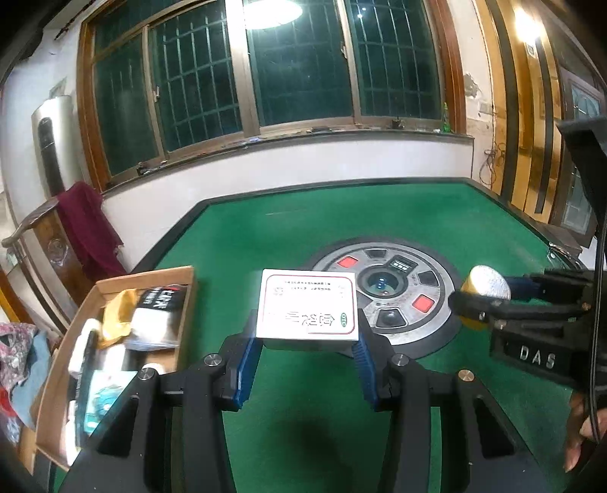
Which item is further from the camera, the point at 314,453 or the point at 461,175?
the point at 461,175

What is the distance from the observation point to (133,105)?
98.3 cm

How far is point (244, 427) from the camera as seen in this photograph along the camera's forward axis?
145 millimetres

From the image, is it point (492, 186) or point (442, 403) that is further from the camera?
point (492, 186)

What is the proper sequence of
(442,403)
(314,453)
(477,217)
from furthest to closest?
(477,217), (314,453), (442,403)

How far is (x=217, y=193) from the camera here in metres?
1.24

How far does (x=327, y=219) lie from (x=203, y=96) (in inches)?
51.23

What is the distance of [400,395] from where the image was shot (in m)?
0.06

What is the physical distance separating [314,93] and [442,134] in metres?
0.76

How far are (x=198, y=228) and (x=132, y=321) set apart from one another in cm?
32.9

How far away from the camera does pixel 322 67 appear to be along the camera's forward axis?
96.9 centimetres

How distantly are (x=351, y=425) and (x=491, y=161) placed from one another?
1.68 meters

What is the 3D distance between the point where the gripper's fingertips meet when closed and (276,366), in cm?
9.4

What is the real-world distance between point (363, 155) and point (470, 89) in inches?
33.76

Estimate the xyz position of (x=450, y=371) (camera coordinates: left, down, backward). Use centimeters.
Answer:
(-13.0, 10.1, -15.9)

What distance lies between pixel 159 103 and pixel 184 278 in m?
1.42

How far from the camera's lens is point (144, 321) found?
187 mm

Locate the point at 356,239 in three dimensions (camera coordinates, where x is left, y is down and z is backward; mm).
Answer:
(-82, -28, -359)

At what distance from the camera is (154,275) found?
27.7 cm

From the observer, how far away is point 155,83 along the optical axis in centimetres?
91.2

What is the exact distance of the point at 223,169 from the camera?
116.3 centimetres

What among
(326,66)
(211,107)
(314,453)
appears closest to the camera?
(314,453)

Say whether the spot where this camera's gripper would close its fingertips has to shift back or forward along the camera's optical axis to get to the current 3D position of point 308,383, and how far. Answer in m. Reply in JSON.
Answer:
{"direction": "forward", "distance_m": 0.047}

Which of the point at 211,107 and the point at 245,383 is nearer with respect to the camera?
the point at 245,383

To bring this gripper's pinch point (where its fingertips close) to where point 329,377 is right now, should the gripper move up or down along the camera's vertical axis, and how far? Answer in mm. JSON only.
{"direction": "down", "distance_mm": 68}

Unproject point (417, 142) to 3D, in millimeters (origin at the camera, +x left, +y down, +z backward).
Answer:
(-625, -638, -1072)

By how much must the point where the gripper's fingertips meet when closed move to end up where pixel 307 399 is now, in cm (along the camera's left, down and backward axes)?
(-0.3, 8.0, -3.4)
